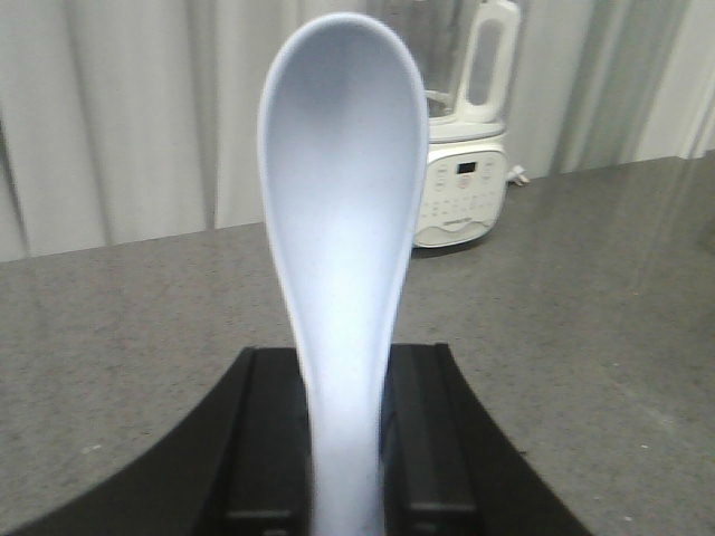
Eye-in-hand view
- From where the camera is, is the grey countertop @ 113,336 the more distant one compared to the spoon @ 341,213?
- Yes
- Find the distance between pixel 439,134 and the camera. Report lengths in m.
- 0.688 metres from the camera.
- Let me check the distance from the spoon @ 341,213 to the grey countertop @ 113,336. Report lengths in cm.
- It's about 53.3 centimetres.
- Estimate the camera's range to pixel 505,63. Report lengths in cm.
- Around 70.1 centimetres.
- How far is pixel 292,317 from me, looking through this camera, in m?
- Its depth is about 0.109 metres.
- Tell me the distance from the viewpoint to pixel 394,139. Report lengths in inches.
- That's 5.0 inches.
